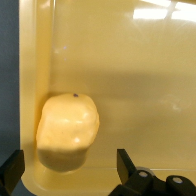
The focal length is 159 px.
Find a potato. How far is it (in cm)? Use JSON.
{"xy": [67, 133], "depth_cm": 14.0}
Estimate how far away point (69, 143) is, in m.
0.143
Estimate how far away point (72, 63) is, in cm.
16.3
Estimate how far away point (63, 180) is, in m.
0.196
